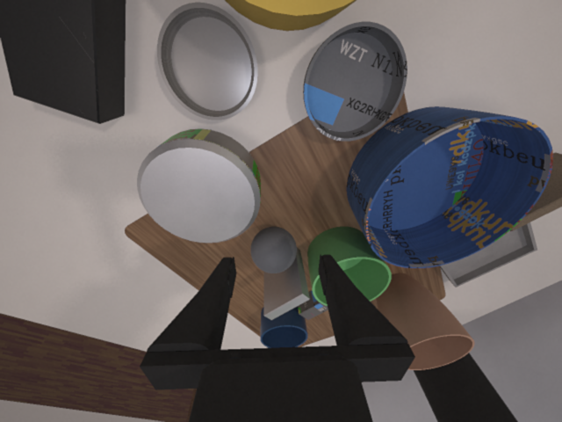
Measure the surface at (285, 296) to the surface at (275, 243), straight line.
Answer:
approx. 0.049 meters
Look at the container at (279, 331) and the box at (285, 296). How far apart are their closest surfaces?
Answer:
approx. 0.059 meters
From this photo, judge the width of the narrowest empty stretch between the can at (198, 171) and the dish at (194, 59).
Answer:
approx. 0.008 meters
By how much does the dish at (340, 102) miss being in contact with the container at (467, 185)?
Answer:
approx. 0.008 meters
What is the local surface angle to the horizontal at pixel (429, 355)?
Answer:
approx. 89°
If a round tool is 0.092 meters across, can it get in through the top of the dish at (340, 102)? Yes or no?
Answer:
no
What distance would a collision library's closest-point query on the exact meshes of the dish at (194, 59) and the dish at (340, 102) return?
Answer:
approx. 0.029 meters
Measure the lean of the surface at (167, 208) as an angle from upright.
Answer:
approx. 90°
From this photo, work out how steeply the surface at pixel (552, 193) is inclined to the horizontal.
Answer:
approx. 90°
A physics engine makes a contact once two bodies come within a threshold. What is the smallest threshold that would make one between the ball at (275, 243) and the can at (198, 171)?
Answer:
approx. 0.017 meters
